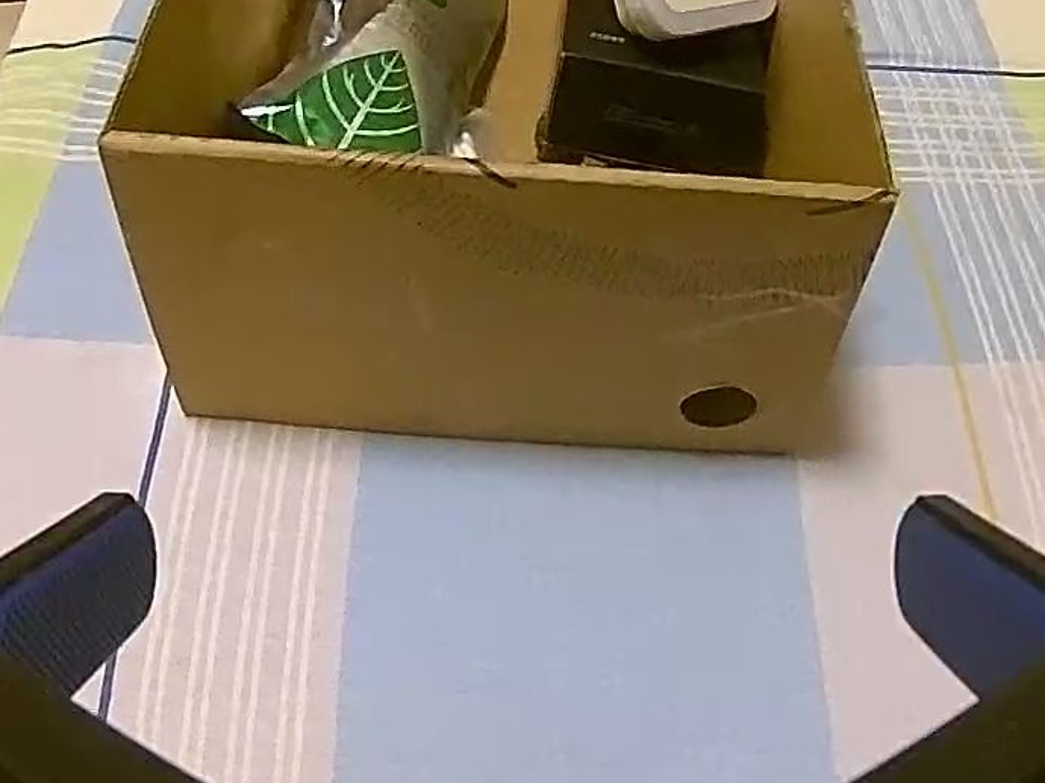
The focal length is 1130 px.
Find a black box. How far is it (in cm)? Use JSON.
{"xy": [629, 102], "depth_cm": 42.1}
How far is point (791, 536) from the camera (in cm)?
36.0
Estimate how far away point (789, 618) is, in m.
0.340
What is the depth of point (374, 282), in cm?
31.5
